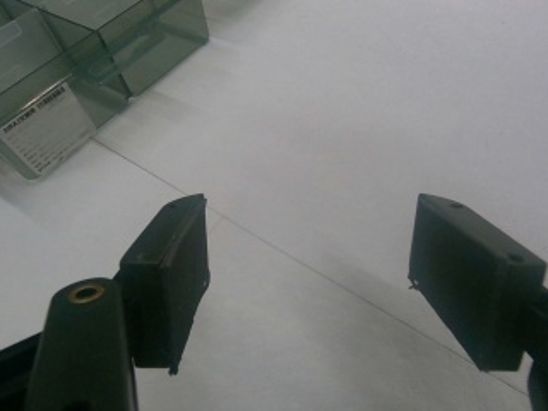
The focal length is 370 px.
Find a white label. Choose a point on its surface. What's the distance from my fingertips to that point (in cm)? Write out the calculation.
Where the fingertips would meet: at (304, 226), depth: about 11.2 cm
White label: at (40, 129), depth: about 15.9 cm
Forward = object depth - fingertip depth = 15.9 - 11.2 = 4.7 cm
Right of the fingertips: about -11.0 cm
Down from the fingertips: about -3.9 cm
Total distance = sqrt(forward^2 + right^2 + down^2) = sqrt(4.7^2 + (-11.0)^2 + (-3.9)^2) = 12.6 cm
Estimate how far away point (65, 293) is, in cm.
6.4
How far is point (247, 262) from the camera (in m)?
0.139
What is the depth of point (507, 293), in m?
0.067
